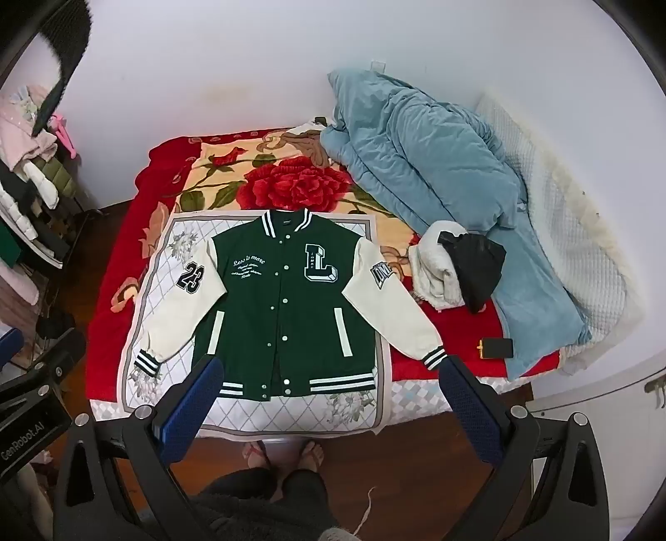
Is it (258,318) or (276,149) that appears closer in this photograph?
(258,318)

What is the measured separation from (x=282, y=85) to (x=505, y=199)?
1.111 metres

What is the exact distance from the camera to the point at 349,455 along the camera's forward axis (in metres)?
0.908

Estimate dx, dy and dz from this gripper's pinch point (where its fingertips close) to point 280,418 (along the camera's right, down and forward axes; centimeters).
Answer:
(-12.9, 30.3, 44.6)

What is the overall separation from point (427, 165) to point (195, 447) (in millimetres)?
1422

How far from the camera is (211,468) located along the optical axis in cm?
78.6

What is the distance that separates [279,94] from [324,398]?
4.326 ft

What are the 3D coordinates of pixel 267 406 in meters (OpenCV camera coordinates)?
(-0.161, 0.306, 0.575)

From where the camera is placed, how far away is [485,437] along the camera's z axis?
0.210 ft

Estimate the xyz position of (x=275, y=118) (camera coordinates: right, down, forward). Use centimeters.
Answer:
(-29.8, -86.7, 113.8)

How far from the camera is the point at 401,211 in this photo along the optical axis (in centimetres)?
90.4

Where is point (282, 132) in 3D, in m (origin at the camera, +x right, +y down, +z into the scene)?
(-0.255, -0.786, 1.165)

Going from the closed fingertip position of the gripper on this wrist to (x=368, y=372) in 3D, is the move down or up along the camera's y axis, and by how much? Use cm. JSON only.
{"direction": "down", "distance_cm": 19.3}

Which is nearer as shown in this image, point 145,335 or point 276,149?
point 145,335

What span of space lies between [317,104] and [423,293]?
107.0cm

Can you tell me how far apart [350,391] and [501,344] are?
519 millimetres

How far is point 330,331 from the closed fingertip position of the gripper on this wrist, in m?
0.561

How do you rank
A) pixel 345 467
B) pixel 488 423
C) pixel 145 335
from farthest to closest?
pixel 345 467 > pixel 145 335 > pixel 488 423

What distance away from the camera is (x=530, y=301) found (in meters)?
0.730

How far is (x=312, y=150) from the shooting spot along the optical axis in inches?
41.86

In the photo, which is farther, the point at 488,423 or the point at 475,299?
the point at 475,299

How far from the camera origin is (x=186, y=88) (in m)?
0.850

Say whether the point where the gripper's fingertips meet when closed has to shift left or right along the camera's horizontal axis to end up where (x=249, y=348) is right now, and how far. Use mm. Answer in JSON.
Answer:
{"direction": "left", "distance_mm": 214}

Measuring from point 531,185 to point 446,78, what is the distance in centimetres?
72.2

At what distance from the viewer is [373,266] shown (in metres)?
0.779

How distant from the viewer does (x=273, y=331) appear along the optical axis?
2.181 ft

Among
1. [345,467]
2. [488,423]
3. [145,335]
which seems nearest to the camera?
[488,423]
